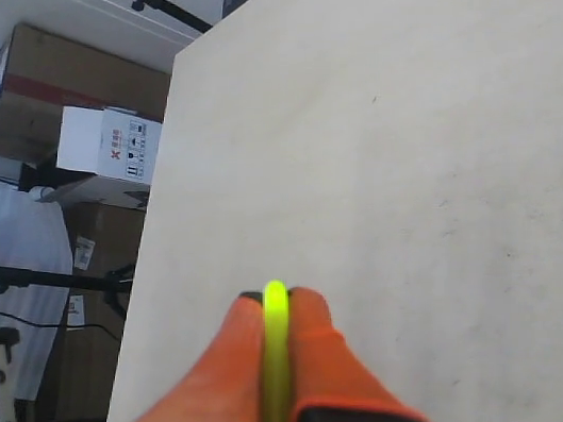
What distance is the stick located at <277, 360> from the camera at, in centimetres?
10.6 cm.

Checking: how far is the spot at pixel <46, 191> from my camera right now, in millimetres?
1741 mm.

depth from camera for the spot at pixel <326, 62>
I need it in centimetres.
54.1 cm.

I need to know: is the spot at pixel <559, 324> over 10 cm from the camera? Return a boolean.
True

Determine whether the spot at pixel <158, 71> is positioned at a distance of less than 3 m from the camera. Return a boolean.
True

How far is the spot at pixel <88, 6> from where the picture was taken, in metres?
1.525 m.

